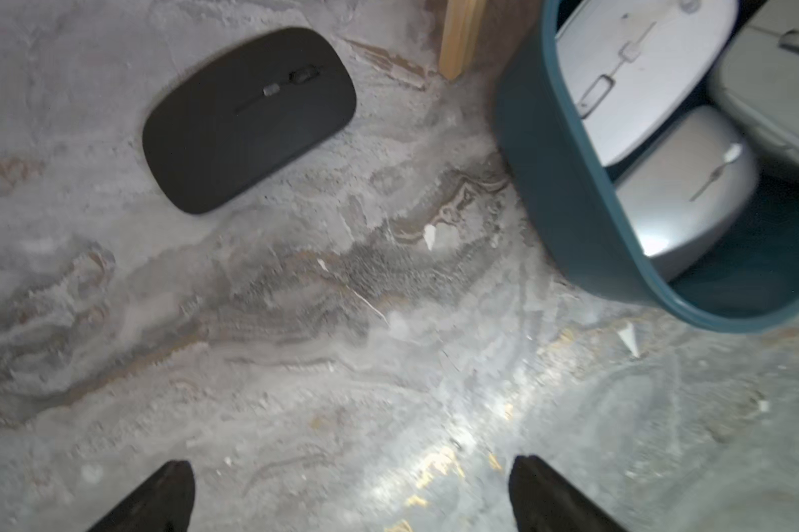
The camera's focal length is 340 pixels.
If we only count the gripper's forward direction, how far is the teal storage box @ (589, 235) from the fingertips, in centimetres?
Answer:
Looks like 7.3cm.
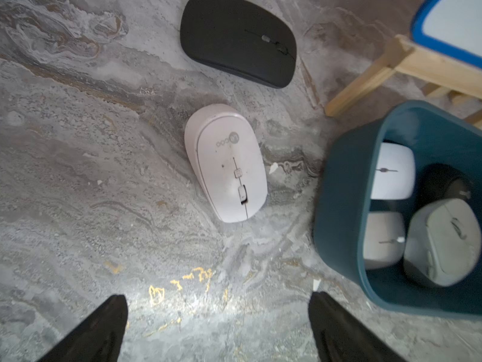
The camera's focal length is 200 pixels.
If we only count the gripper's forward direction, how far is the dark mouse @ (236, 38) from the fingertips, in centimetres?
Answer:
Looks like 14.2cm.
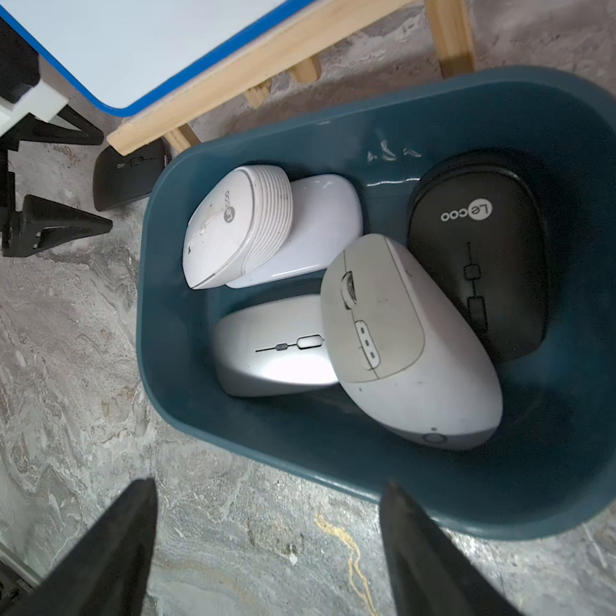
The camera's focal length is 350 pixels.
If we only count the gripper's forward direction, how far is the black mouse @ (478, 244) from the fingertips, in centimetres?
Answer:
Looks like 10.0cm.
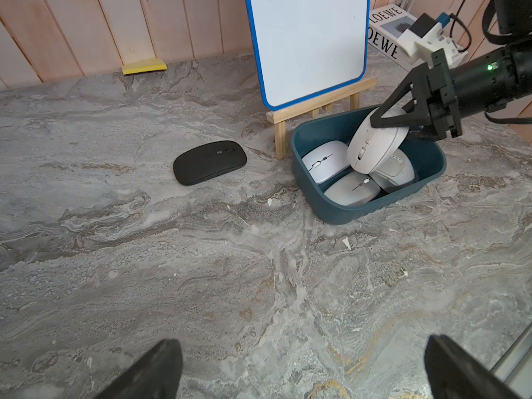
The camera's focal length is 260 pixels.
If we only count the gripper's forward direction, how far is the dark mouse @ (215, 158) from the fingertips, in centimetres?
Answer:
Looks like 32.0cm.
